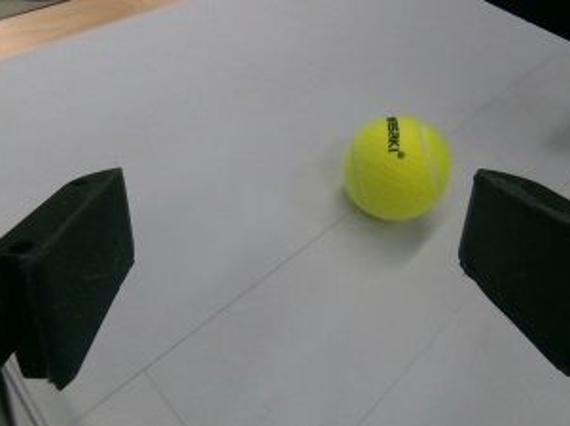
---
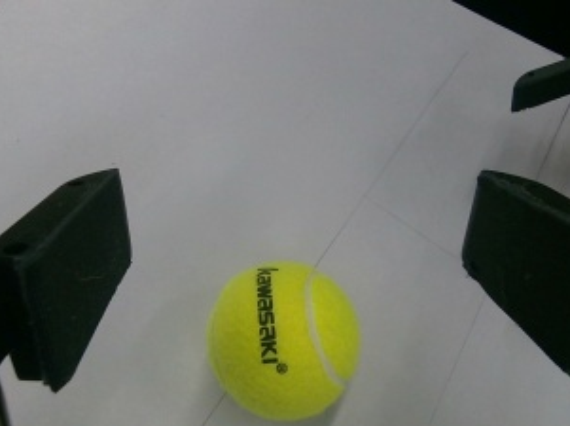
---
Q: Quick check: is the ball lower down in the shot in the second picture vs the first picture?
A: Yes.
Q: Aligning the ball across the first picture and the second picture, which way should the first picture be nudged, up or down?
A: Down.
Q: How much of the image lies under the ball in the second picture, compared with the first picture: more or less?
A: Less.
